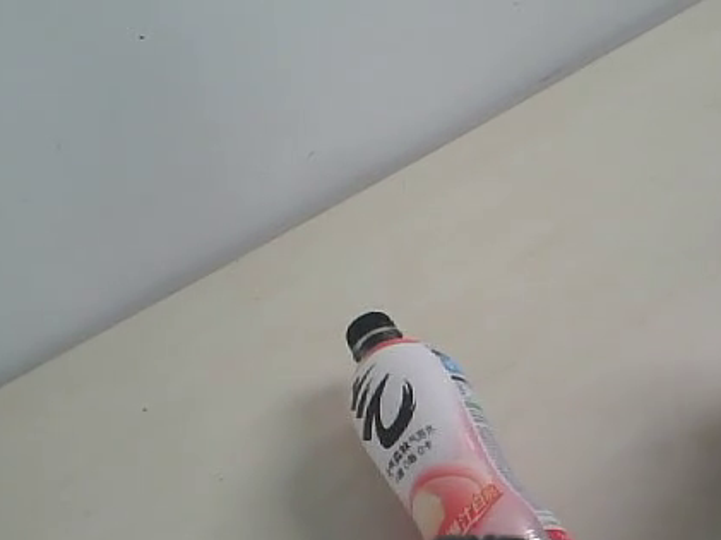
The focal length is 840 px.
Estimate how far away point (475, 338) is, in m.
0.55
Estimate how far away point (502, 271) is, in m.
0.59
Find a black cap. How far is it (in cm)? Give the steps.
Pixel: (372, 330)
Endpoints: (349, 343), (391, 321)
Span in pixels = √((391 - 349)² + (343 - 321)²) = 47 px
Physical span ≈ 2.9 cm
Distance = focal length · physical span / span in pixels = 840 · 2.9 / 47 = 51.8 cm
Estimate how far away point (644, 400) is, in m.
0.51
